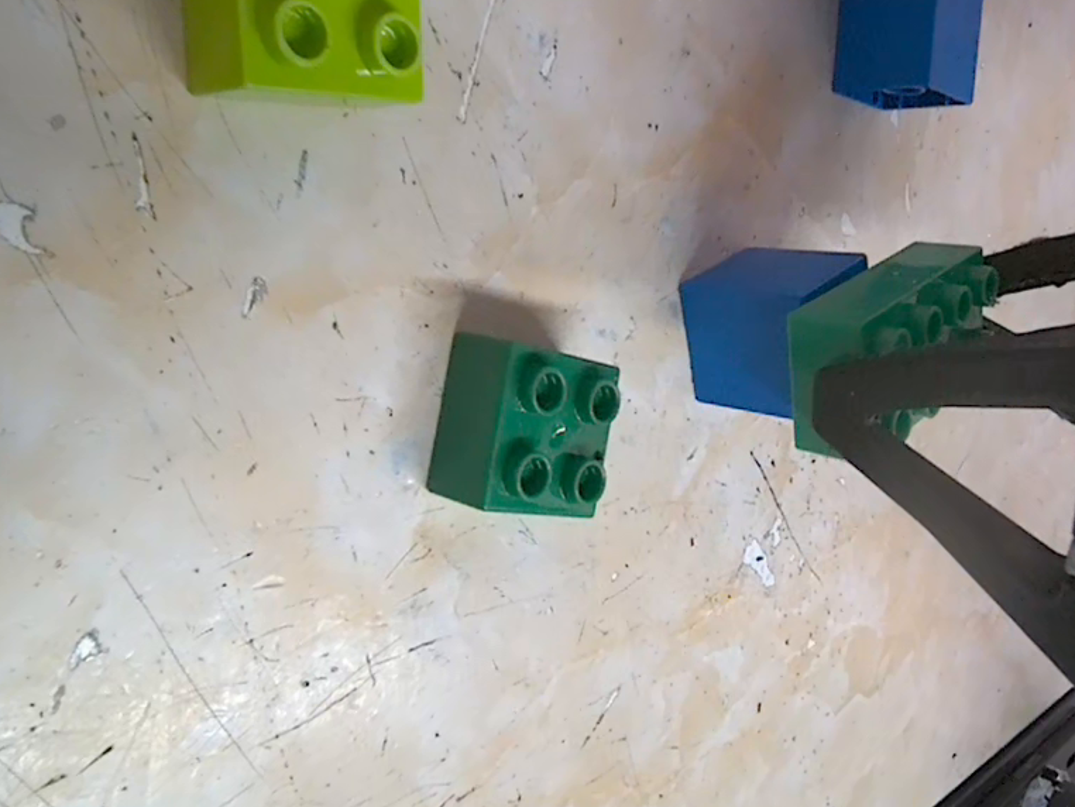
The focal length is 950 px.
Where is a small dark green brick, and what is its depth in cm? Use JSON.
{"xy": [524, 421], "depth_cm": 18.6}
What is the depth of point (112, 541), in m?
0.149
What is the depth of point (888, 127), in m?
0.316
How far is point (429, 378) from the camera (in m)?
0.191
